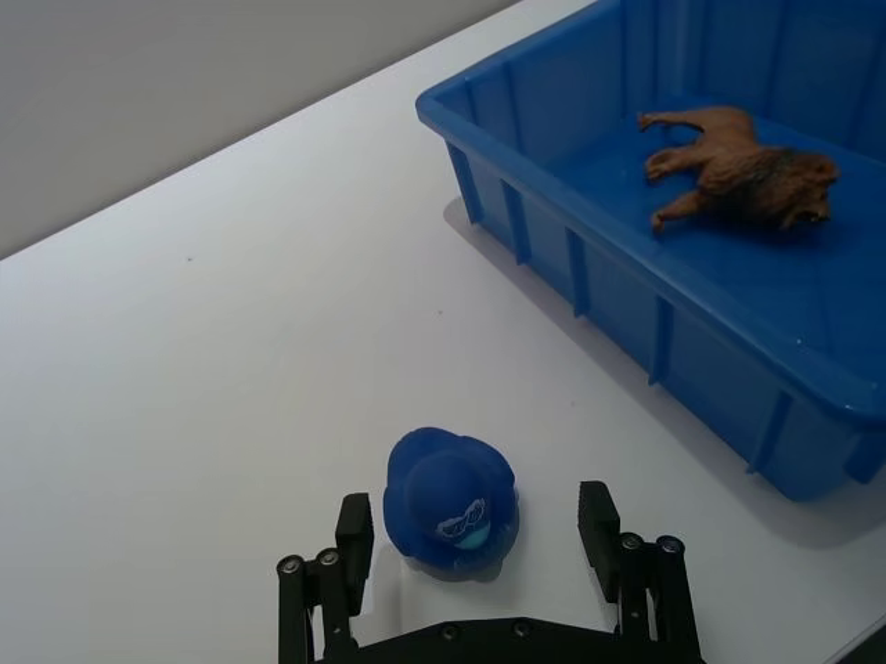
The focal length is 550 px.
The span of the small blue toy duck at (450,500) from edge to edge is 4.3 cm.
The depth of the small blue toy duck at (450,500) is 15.3 cm.
